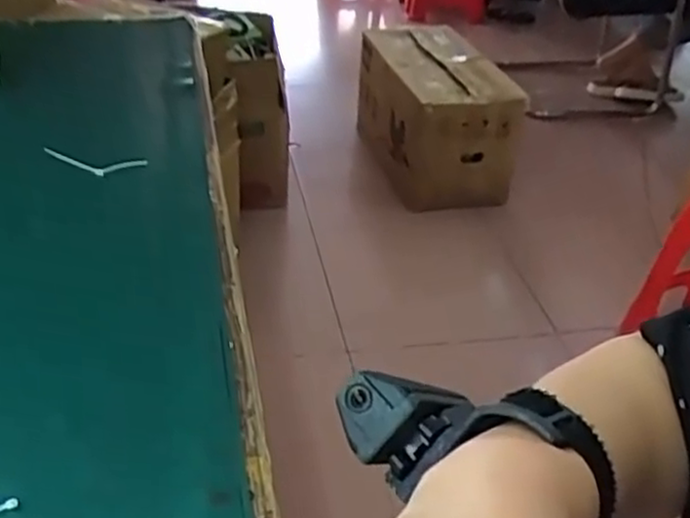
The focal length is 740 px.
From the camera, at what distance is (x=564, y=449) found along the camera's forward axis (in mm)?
251

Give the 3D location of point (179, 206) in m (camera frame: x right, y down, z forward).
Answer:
(-0.133, -0.042, 0.592)

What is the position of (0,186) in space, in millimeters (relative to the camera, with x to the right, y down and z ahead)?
(-279, -59, 597)

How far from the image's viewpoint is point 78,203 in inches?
23.41

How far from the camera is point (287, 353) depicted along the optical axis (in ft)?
5.16

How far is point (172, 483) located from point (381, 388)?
0.16 meters

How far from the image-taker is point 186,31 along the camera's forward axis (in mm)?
897

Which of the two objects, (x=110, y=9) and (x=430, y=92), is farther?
(x=430, y=92)

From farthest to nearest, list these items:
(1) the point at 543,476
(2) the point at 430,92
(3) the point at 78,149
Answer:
(2) the point at 430,92 → (3) the point at 78,149 → (1) the point at 543,476

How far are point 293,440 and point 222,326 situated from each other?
1178 millimetres

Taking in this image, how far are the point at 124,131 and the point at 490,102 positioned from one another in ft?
4.59

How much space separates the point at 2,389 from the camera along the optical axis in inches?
16.66

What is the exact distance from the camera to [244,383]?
435 millimetres

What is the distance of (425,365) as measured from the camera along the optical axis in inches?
63.84

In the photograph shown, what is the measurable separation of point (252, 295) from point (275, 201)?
52.0cm

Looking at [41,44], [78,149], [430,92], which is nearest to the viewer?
[78,149]

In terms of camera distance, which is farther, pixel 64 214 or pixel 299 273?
pixel 299 273

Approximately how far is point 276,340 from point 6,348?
1.12 metres

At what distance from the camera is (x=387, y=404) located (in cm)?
27.4

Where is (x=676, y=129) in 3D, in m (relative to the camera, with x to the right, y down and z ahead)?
(1.208, -0.470, 2.676)

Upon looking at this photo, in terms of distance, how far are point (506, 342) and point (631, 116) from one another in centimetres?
146.8

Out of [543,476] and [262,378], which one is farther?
[262,378]

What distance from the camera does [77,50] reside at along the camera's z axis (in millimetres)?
859
